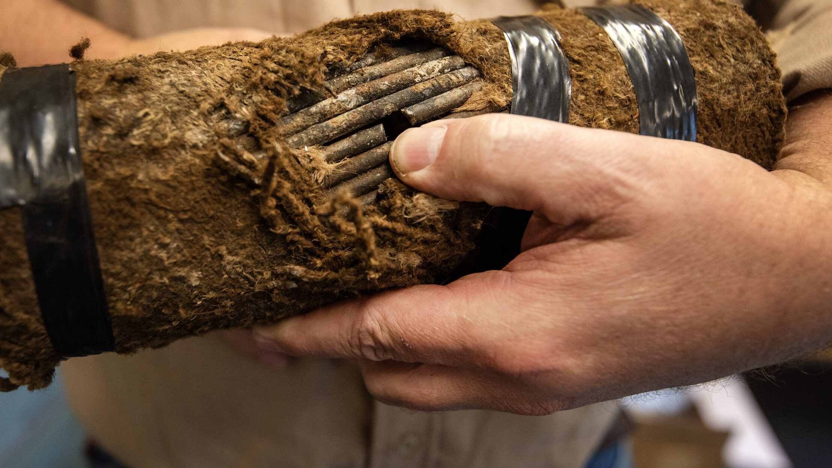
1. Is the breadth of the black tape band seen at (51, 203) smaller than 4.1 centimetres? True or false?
True
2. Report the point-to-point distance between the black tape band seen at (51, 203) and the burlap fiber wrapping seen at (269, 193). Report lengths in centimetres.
6.3 centimetres
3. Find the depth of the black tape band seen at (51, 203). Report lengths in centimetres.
18.9 centimetres
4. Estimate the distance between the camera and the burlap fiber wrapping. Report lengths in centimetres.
20.6 centimetres
